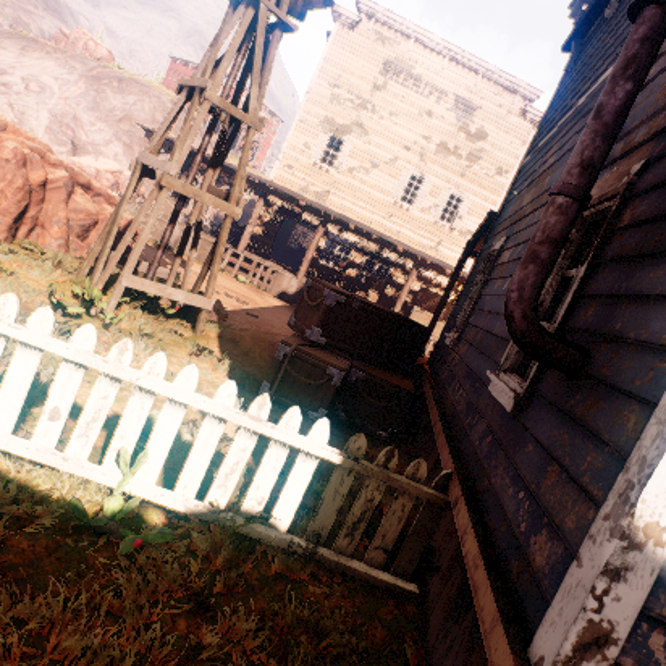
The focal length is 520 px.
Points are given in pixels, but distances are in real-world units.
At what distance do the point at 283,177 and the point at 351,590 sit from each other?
21386 mm

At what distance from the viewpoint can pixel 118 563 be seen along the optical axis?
125 inches

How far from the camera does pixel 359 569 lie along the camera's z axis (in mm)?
3779

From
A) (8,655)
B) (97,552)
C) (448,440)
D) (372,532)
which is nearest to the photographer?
(8,655)

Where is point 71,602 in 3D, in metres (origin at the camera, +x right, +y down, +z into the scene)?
(-1.27, 1.32, 2.63)

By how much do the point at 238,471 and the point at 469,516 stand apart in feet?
5.46

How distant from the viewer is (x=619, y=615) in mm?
1671

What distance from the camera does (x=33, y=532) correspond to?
314 centimetres

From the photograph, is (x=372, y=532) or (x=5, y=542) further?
(x=372, y=532)

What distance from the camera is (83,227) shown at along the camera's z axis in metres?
10.6

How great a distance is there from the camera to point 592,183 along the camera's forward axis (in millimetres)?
2502

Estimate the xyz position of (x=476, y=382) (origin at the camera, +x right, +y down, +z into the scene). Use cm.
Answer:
(138, 47, 491)

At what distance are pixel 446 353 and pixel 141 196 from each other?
24975mm

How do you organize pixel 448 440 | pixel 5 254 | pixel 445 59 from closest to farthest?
pixel 448 440, pixel 5 254, pixel 445 59

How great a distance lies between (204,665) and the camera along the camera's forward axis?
8.73 ft

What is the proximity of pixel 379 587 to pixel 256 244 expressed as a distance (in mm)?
20854

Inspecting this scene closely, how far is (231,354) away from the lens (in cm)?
882

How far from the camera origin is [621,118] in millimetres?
2447

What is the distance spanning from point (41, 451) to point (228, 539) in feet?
4.52

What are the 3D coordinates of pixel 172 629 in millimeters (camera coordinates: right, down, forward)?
(-867, 1614, 2895)

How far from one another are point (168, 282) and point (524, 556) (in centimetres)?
894

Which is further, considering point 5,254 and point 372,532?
point 5,254

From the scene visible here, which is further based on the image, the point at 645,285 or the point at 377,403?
the point at 377,403
